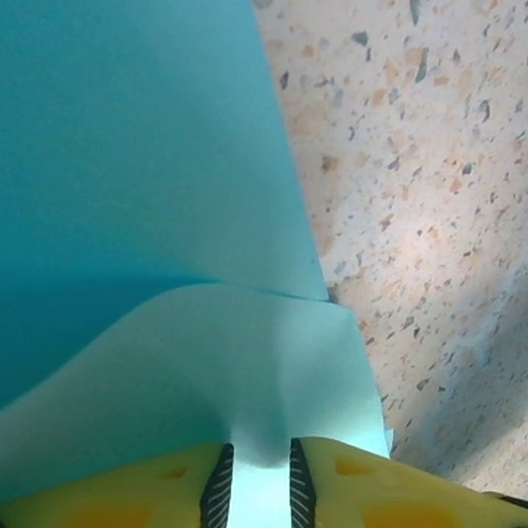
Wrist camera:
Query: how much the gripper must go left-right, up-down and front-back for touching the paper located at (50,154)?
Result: To get to the paper located at (50,154): 1.9 centimeters to the left, 5.7 centimeters up and 1.6 centimeters back.
